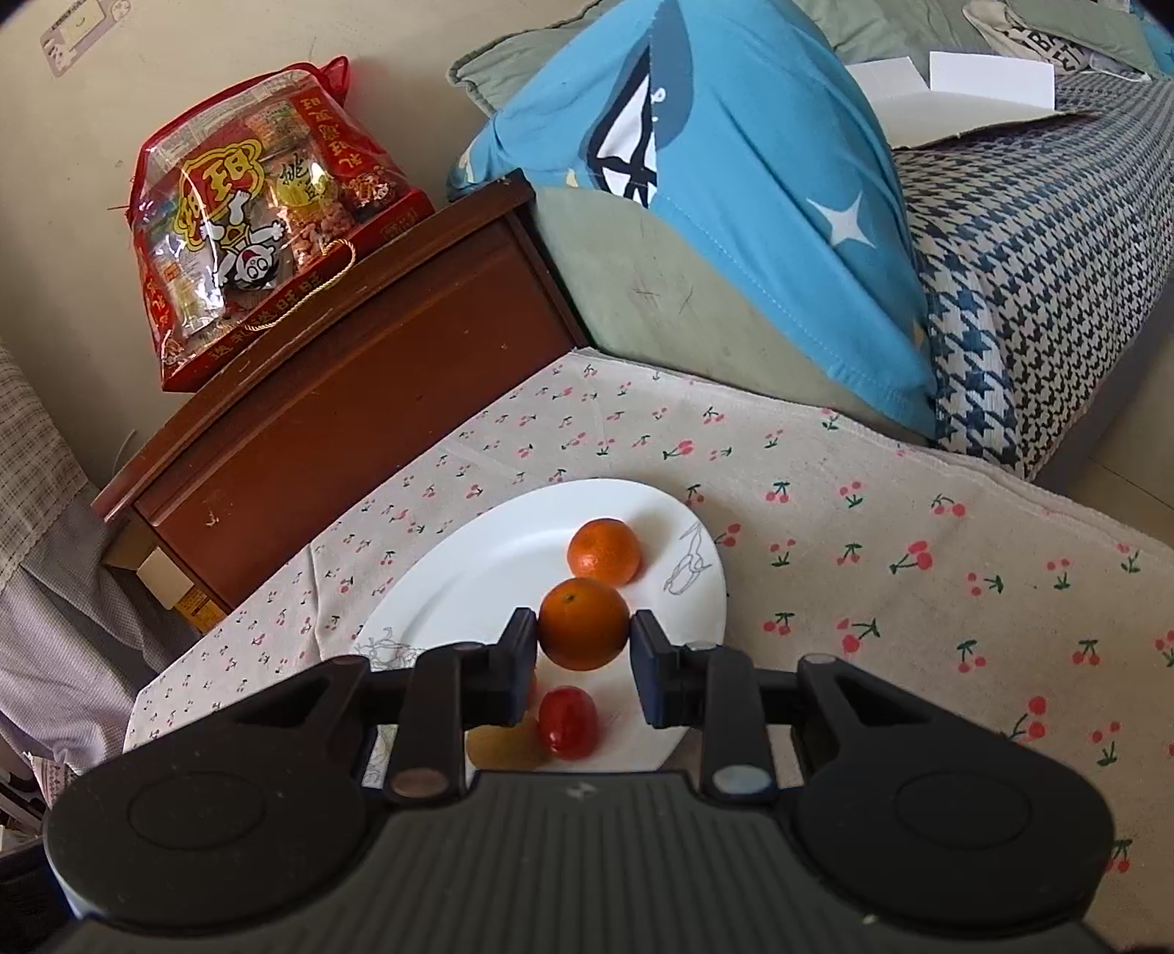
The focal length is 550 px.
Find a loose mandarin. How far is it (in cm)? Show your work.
Pixel: (604, 551)
Opposite edges: (570, 540), (643, 562)
Apparent size = √((643 - 570)² + (562 - 540)²) = 76 px
Actual size ≈ 3.3 cm
Depth = focal length · actual size / apparent size = 550 · 3.3 / 76 = 23.9 cm
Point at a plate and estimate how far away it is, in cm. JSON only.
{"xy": [470, 588], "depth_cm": 28.9}
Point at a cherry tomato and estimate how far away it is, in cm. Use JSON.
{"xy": [567, 721], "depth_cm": 17.5}
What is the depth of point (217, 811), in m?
0.043
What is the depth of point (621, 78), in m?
0.200
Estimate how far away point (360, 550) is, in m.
0.385
